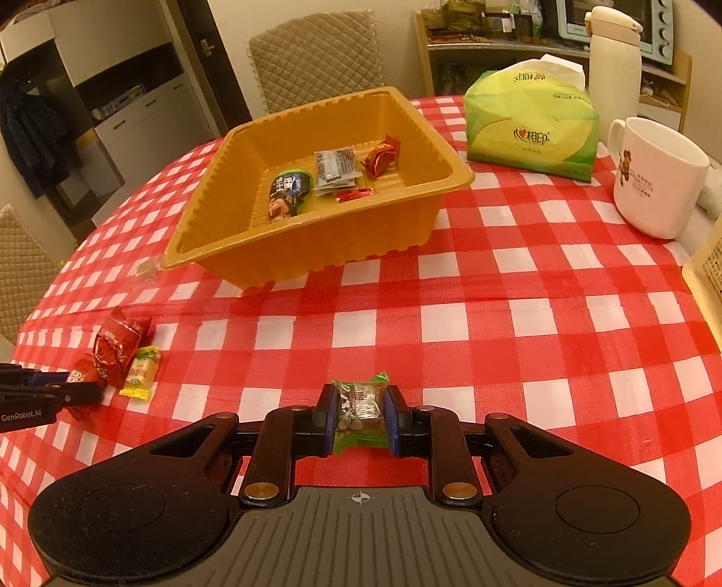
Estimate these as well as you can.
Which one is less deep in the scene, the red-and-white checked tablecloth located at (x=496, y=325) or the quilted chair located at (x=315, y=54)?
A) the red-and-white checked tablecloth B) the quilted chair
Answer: A
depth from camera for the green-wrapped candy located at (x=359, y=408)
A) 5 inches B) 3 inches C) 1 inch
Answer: A
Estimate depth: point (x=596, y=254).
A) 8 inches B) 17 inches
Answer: A
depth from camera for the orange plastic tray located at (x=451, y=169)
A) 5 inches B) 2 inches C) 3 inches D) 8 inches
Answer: D
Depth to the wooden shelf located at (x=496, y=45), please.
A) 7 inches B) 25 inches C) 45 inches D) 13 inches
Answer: B
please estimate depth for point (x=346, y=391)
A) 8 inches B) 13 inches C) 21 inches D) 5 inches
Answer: D
